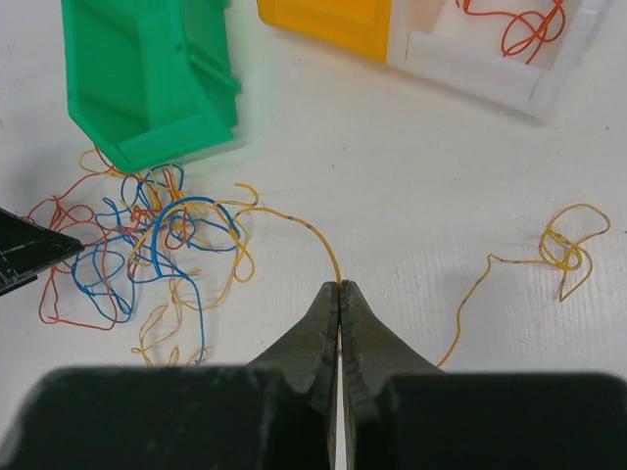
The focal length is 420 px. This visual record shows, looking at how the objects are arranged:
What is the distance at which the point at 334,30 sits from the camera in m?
0.32

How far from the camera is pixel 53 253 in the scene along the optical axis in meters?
0.39

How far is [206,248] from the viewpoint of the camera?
39.0 centimetres

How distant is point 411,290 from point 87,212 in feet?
1.13

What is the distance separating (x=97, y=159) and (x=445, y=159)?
1.167ft

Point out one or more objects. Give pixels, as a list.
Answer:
- yellow cable (313, 232)

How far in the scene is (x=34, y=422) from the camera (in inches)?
1.25

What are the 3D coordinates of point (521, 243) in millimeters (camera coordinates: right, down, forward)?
(145, 5, 284)

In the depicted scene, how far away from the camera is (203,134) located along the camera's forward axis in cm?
35.9

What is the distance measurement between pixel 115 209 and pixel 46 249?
0.07 m

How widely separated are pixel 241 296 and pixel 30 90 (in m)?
0.37

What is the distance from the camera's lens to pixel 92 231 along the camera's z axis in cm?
44.7

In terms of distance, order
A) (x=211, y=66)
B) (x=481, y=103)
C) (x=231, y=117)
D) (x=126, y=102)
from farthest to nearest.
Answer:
(x=126, y=102)
(x=231, y=117)
(x=211, y=66)
(x=481, y=103)

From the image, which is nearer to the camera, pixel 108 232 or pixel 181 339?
pixel 181 339

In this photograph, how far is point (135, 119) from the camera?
41.2cm

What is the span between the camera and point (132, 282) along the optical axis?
0.42 meters

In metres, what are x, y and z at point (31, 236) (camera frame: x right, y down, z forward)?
(-0.243, 0.001, 0.378)

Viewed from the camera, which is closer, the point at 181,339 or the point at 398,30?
the point at 398,30
